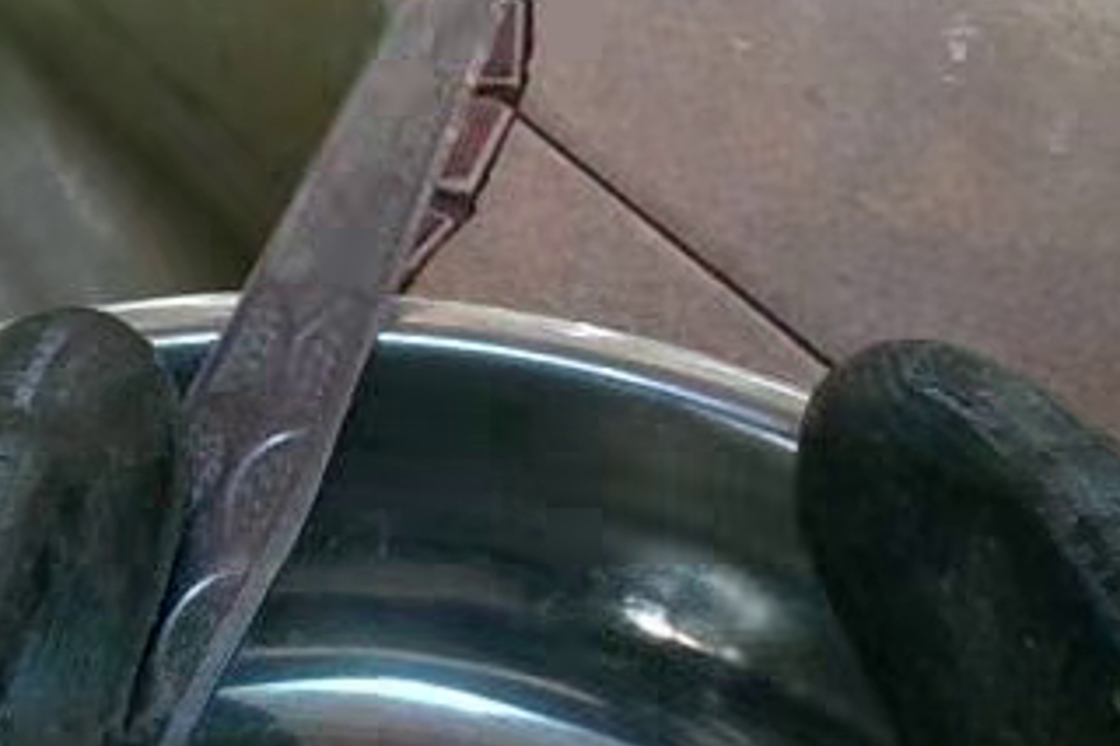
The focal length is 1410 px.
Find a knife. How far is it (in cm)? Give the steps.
Location: (362, 197)
Edges: (237, 305), (364, 356)
Apparent size = sqrt((364 - 237)**2 + (356 - 305)**2) = 137 px
Physical size ~ 1.1 cm
Depth = focal length * physical size / apparent size = 1410 * 1.1 / 137 = 11.3 cm
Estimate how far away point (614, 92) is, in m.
0.180
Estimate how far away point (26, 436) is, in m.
0.082
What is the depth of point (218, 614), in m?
0.100
